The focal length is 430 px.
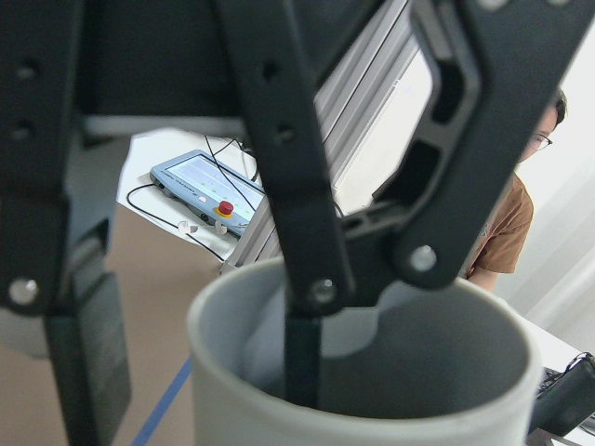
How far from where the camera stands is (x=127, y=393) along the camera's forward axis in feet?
0.377

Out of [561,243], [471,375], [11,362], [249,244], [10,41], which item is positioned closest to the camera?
[10,41]

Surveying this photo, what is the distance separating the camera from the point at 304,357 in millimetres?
93

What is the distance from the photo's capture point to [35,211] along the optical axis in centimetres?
7.8

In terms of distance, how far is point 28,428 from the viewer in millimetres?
313

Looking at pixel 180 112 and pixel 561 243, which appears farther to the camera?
pixel 561 243

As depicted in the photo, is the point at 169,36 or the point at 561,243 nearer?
the point at 169,36

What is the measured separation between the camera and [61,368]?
3.35 inches

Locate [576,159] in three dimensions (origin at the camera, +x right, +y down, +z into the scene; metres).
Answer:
(1.444, -0.324, 2.226)

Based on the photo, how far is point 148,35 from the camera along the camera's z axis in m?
0.075

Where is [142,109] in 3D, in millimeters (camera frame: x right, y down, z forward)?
(-29, -21, 79)

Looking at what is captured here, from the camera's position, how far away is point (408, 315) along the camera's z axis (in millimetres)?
134

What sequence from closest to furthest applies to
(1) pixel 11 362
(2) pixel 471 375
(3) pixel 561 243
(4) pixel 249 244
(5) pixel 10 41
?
(5) pixel 10 41 → (2) pixel 471 375 → (1) pixel 11 362 → (4) pixel 249 244 → (3) pixel 561 243

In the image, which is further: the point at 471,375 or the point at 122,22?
the point at 471,375

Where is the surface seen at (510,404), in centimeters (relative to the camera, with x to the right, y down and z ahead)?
(4.5, 3.9, 9.2)

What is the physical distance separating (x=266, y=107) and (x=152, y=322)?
1.393 feet

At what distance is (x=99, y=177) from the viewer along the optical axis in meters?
0.092

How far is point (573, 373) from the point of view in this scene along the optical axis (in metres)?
0.741

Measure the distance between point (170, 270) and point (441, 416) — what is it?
0.439 meters

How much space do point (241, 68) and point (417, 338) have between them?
0.339 ft

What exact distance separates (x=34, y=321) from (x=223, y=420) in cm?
4.4

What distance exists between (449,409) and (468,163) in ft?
0.293
